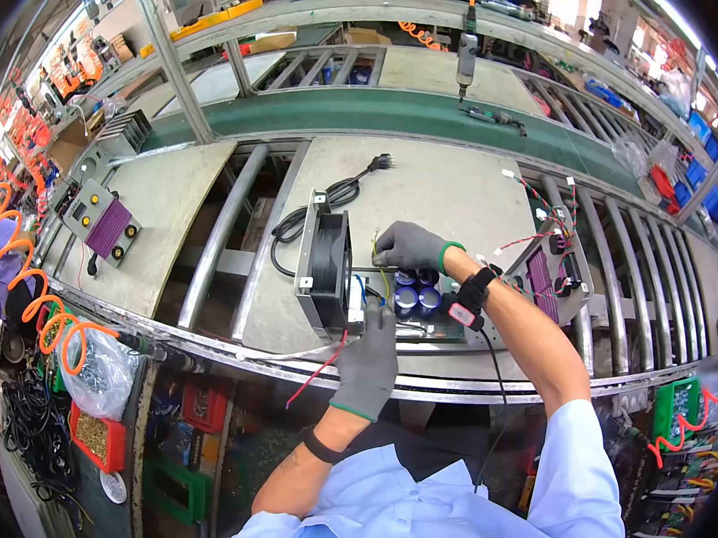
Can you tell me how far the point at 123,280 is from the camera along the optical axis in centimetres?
55.1

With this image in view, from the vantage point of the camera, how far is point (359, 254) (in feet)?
1.740

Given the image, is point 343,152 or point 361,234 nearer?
point 361,234

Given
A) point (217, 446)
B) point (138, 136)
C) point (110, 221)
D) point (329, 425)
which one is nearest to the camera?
point (329, 425)

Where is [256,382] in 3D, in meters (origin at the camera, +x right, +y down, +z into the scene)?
(-0.396, 0.442, 0.956)

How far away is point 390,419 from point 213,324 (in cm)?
75.5

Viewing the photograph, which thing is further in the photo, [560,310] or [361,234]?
[361,234]

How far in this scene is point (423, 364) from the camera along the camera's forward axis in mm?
441

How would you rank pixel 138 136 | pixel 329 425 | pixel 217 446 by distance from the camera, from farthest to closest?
pixel 138 136 > pixel 217 446 > pixel 329 425

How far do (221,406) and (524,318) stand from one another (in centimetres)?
86.6

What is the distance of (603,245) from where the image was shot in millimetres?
577

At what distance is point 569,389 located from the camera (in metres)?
0.221

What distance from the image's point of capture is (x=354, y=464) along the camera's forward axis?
462 mm

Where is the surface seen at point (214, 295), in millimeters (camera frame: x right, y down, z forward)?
(-595, 107, 1022)

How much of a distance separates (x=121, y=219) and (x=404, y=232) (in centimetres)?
72.2

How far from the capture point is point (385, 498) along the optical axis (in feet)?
1.228

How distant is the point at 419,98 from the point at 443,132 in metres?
0.233

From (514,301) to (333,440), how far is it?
0.282 m

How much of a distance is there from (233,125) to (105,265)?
25.56 inches

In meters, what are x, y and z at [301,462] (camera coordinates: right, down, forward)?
(-0.076, 0.258, 0.297)

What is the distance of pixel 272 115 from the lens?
83.2 cm

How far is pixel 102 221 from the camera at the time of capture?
1.560 ft

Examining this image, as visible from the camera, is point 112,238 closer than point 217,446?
Yes
